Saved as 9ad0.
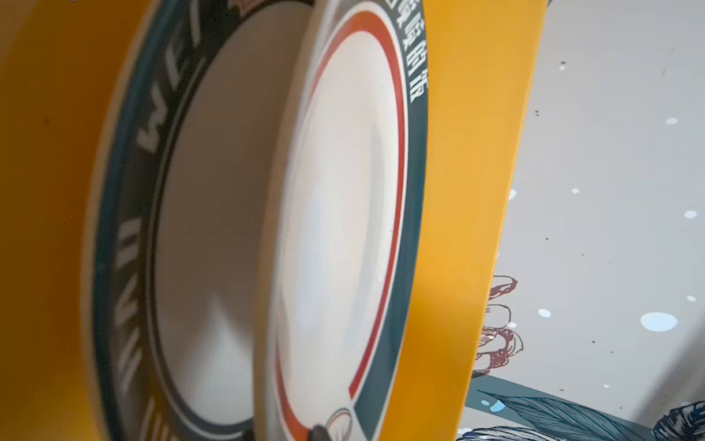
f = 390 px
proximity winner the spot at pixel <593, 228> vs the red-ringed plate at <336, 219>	red-ringed plate at <336, 219>
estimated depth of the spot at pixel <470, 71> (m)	0.19
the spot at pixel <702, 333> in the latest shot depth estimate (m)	0.38
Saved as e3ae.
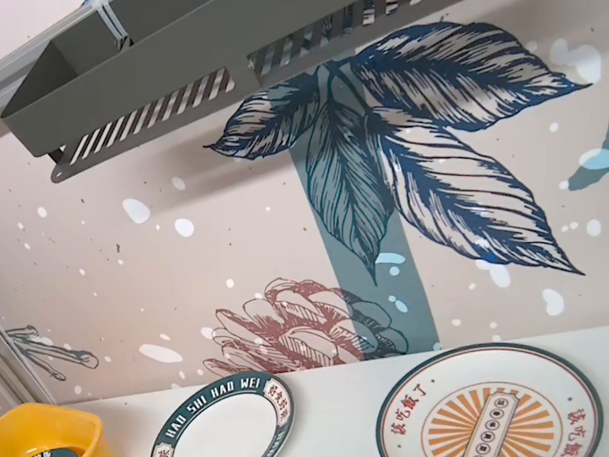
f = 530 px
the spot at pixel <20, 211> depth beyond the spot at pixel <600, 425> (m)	0.23
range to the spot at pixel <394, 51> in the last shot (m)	0.50
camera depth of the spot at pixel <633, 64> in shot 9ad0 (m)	0.28
